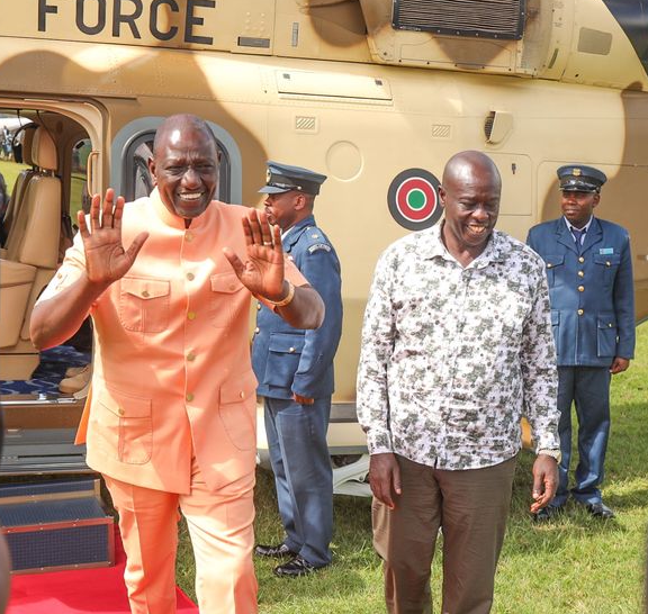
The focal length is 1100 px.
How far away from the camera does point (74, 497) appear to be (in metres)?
5.33

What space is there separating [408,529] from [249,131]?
2659 millimetres

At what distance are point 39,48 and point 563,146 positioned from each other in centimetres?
291

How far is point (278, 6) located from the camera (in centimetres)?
572

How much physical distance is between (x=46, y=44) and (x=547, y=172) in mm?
2806

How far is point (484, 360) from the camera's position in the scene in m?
3.48

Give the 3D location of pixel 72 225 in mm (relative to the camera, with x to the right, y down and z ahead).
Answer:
(-1669, -541, 7305)

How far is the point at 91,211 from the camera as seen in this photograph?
2.97 m

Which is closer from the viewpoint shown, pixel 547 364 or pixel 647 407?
pixel 547 364

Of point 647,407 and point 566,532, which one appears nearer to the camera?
point 566,532

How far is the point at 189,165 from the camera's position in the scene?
10.4 ft

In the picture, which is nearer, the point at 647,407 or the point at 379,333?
the point at 379,333

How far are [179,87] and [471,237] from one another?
8.23 feet

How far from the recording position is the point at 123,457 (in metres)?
3.23

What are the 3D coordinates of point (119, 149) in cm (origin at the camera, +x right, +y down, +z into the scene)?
(-99, -77, 533)

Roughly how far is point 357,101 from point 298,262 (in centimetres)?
132

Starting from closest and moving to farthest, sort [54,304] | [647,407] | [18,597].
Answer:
[54,304] → [18,597] → [647,407]

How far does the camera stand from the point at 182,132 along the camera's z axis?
10.4ft

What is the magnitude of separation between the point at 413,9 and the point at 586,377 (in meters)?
2.22

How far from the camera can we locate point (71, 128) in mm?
7382

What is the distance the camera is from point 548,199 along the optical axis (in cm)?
626

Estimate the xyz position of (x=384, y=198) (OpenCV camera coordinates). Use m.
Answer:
(0.32, -0.57, 5.82)

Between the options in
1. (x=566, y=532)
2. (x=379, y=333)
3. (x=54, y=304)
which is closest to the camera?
(x=54, y=304)
